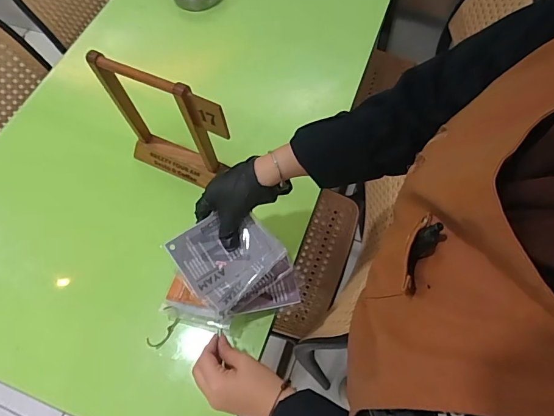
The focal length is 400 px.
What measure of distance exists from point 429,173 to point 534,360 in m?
0.14

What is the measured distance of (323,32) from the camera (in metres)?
1.18

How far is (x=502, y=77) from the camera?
30.4 centimetres

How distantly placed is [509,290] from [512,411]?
6.0 cm

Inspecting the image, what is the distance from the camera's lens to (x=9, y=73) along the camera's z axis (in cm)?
92.3

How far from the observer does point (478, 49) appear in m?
0.38

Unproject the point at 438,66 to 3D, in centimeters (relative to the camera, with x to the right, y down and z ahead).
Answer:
(17.2, -15.1, 41.5)

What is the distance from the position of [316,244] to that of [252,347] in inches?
17.67

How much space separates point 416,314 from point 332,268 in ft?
2.22

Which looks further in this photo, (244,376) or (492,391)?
(244,376)

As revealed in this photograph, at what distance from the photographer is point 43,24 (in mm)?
951

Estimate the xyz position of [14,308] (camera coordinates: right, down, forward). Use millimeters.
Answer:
(-393, 150, 608)

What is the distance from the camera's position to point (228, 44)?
1109mm

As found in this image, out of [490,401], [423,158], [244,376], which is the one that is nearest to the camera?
[490,401]

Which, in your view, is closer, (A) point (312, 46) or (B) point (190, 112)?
(B) point (190, 112)

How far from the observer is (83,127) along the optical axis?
2.468 feet

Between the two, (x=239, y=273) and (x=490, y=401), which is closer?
(x=490, y=401)

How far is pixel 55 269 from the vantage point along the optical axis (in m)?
0.66

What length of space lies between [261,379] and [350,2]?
105.6 centimetres

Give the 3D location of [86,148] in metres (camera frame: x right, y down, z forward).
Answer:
(-0.344, -0.108, 0.723)

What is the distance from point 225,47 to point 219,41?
0.03 meters

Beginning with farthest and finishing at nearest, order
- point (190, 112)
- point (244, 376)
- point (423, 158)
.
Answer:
point (190, 112) → point (244, 376) → point (423, 158)

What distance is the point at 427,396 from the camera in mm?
235
